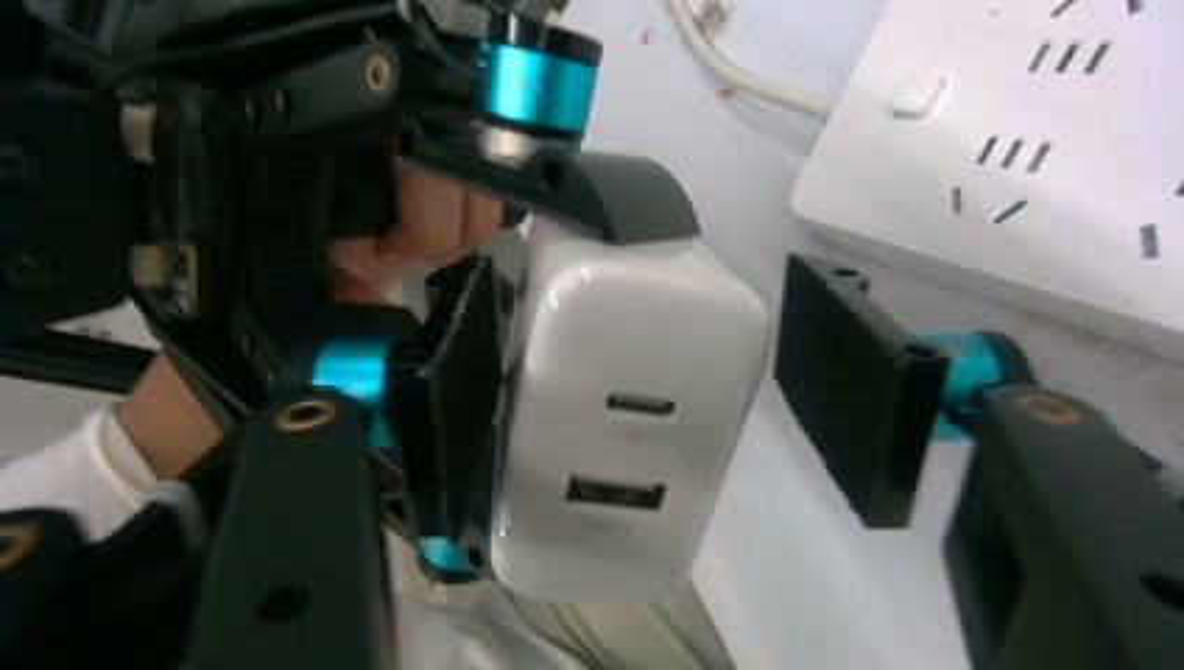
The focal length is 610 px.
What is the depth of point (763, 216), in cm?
24.9
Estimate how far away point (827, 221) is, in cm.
18.9
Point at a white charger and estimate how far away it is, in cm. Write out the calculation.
Pixel: (638, 341)
Edge pixels: (511, 405), (738, 433)
Size in pixels = √((738 - 511)² + (433 - 405)²) = 229 px
True size ≈ 2.4 cm
Distance from the camera = focal length × true size / size in pixels = 610 × 2.4 / 229 = 6.4 cm
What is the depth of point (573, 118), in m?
0.072
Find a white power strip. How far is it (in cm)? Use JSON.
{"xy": [992, 174], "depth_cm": 15.4}
